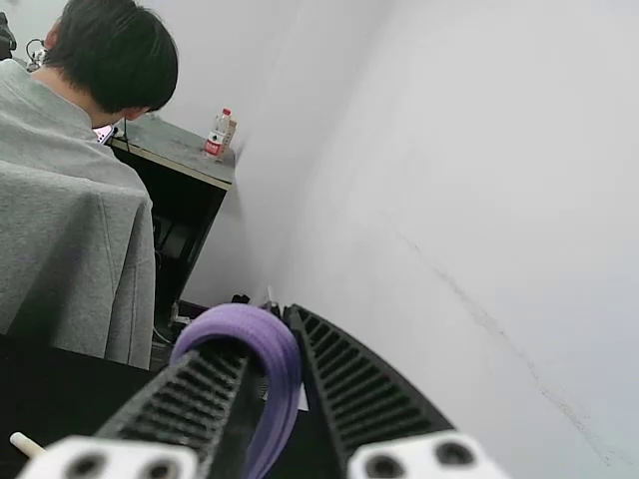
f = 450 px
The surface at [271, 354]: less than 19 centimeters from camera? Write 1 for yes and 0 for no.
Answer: 1
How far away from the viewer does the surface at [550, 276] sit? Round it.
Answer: Roughly 62 centimeters.
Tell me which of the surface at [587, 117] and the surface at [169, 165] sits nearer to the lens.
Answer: The surface at [587, 117].
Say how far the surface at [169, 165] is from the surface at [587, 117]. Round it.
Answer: Roughly 129 centimeters.
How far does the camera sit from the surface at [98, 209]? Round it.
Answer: Roughly 63 centimeters.
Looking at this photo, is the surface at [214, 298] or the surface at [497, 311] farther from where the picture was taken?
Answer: The surface at [214, 298].
